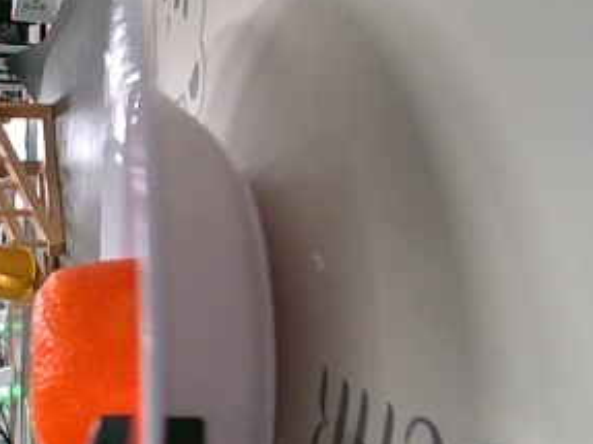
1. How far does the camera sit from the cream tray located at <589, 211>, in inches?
4.2 in
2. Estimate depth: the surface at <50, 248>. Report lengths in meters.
0.895 m
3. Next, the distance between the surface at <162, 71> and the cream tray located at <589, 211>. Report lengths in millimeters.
267 mm
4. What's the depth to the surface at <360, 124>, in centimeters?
16.8 cm
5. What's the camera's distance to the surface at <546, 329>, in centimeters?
11.5 cm
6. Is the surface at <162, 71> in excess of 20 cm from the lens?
yes
